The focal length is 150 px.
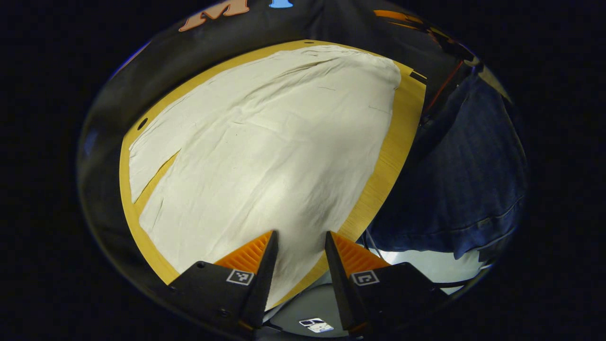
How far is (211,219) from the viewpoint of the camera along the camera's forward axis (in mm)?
138

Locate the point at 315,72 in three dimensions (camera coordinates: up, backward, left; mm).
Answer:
(228, -236, -25)

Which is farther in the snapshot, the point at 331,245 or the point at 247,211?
the point at 247,211

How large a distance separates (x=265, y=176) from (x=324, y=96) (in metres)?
0.167

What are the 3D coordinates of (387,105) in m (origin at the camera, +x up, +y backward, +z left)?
(0.126, -0.197, -0.138)

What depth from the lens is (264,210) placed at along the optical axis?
0.460ft

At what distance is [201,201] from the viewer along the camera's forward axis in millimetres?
147

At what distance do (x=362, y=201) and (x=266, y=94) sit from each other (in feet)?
0.757

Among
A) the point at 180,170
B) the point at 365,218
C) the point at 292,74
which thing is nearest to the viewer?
the point at 365,218

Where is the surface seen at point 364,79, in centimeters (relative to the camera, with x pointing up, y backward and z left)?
(21.8, -23.2, -12.7)

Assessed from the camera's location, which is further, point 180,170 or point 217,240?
point 180,170

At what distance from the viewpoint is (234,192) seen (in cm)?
14.9

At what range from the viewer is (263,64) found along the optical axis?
310 millimetres

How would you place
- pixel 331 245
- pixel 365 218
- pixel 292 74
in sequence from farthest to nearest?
pixel 292 74
pixel 365 218
pixel 331 245

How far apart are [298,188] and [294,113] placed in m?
0.118

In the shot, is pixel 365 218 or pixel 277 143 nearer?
pixel 365 218

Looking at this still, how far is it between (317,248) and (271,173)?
97mm

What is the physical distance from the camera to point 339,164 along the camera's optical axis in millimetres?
156

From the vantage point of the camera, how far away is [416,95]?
0.220 meters

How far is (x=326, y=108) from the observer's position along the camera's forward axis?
19.4 cm

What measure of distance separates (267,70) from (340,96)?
218mm

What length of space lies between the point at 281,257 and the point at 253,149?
137 mm

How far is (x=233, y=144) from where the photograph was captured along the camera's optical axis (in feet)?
0.578
